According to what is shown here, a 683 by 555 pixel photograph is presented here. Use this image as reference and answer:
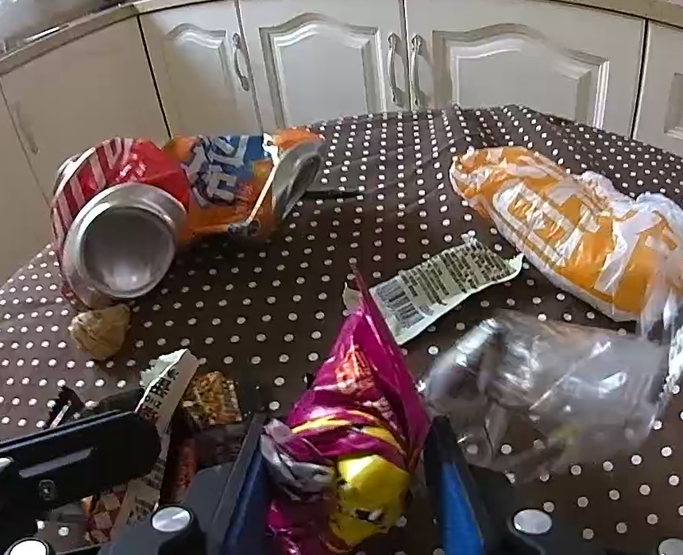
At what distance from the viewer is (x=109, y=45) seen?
1106 mm

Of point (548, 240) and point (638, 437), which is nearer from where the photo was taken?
point (638, 437)

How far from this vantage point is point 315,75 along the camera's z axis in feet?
3.136

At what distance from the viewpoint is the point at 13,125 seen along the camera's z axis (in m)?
0.955

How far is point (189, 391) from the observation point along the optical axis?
0.175 meters

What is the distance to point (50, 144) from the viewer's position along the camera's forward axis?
3.475ft

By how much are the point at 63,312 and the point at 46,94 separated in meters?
1.079

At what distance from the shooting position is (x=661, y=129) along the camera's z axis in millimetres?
617

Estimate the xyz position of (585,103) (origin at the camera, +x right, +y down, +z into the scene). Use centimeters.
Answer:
(38.3, -28.1, 67.5)

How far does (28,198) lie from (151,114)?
435mm

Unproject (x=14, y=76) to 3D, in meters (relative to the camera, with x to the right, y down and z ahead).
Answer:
(-0.780, -0.494, 0.914)

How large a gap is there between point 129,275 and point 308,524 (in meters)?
0.161

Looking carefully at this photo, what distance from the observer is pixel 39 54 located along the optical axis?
0.948 meters

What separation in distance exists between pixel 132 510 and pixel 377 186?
0.225 meters

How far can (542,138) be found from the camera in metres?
0.305

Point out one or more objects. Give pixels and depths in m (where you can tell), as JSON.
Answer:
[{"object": "orange can", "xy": [255, 186]}, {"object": "clear plastic bag", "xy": [557, 385]}, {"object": "crinkly pink wrapper", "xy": [364, 422], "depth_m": 0.104}, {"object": "barcode slip", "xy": [441, 286], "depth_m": 0.211}, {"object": "crushed red can", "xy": [122, 242], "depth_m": 0.213}, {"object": "orange bag", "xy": [580, 234], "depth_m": 0.179}]

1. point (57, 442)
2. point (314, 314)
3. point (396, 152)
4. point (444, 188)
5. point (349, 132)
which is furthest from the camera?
point (349, 132)

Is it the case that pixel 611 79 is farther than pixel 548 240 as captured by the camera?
Yes
